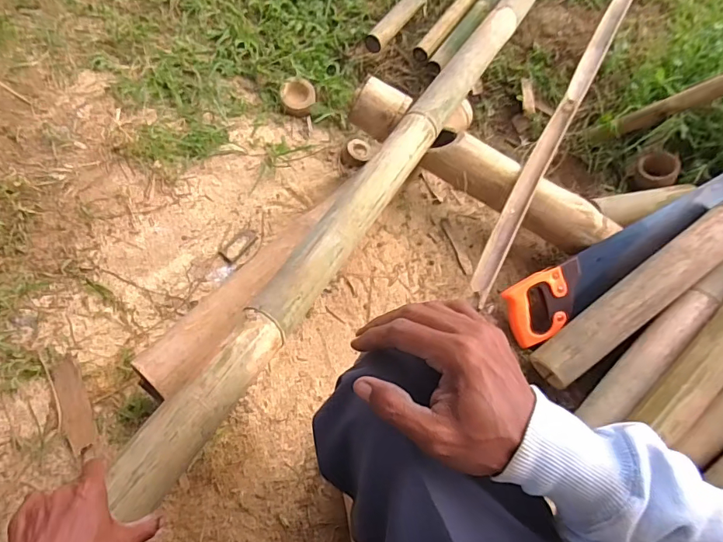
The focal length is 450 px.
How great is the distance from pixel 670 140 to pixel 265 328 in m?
0.98

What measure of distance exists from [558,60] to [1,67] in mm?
1170

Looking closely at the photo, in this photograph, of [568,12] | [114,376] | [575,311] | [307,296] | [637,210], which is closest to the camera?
[307,296]

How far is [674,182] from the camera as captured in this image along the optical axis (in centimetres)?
102.2

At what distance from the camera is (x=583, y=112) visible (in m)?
1.11

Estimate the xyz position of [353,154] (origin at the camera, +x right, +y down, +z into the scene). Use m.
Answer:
(-0.020, -0.231, 0.933)

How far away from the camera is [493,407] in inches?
10.83

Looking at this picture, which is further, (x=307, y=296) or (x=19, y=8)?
(x=19, y=8)

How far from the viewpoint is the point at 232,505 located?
0.63 m

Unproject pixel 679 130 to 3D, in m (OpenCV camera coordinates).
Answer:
(0.645, -0.282, 1.024)

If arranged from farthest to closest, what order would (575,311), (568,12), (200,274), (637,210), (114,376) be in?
1. (568,12)
2. (637,210)
3. (575,311)
4. (200,274)
5. (114,376)

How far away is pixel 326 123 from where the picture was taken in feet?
3.24

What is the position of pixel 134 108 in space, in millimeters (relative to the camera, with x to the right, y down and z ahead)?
(-439, -311, 865)

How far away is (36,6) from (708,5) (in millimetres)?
1519

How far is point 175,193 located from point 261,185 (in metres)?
0.15

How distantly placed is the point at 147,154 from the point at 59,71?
262 millimetres

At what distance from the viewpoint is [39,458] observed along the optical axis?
0.59 metres

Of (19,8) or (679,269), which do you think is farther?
(19,8)

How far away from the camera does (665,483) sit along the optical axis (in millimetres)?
273

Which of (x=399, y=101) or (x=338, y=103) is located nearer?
(x=399, y=101)

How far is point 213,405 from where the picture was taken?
1.560ft

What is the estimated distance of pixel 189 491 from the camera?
2.039 feet

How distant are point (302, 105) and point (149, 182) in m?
0.36
